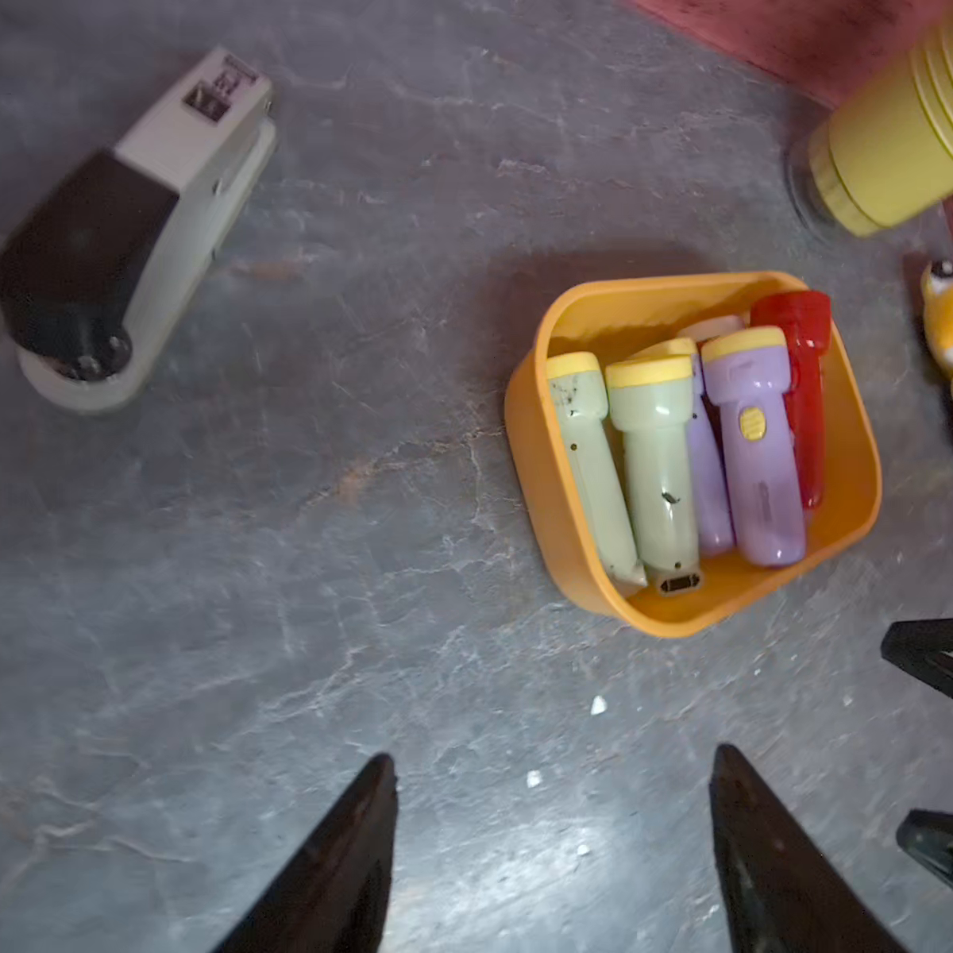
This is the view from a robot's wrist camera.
How big a vertical shift, in the gripper's frame, aims the gripper at the stapler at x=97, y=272 (millimetres)? Don't use digits.
sixty-five millimetres up
how much to nudge the hand left or right for the stapler
Measure in millimetres. Don't use digits.
one hundred forty-three millimetres left
Tell me the distance from the viewpoint to the stapler. Measure in millimetres. Don't use digits.
one hundred sixty-seven millimetres
